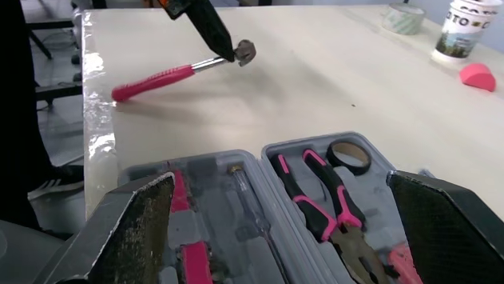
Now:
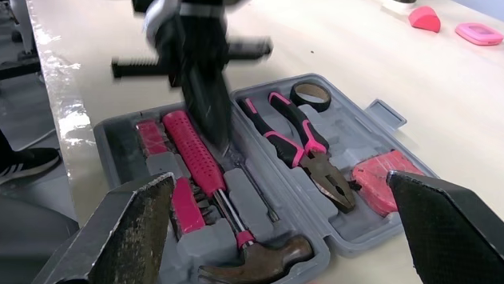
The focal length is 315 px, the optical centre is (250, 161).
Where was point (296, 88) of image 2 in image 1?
[334, 146]
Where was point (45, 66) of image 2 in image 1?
[86, 102]
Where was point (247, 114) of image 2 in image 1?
[278, 173]
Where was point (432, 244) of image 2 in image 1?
on the gripper
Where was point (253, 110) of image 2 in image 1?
[285, 169]
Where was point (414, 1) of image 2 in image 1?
[466, 56]
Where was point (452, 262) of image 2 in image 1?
on the gripper
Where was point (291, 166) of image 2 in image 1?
[320, 240]
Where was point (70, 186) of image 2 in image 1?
hidden
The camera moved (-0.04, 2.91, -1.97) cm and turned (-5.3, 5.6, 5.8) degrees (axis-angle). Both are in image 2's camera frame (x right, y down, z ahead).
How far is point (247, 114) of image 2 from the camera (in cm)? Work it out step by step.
Match in image 1: (278, 173)
Lens distortion: small
Corrected for the turn = (278, 173) rotated by (5.3, -5.6, -5.8) degrees = (247, 143)
Shift in y = 143 - 114 = 29 px
Pixels from centre = 143 - 161 = -18 px
Depth = (focal length × move down - pixels from centre × move ahead) / shift = (315 × 2.91 - (-18) × (-1.97)) / 29 = (916.65 - 35.46) / 29 = 881.19 / 29 = 30.4 cm
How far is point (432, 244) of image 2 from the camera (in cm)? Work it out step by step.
Match in image 1: it moves with the camera, so can't triangulate
Depth by eye ≈ 7.8 cm
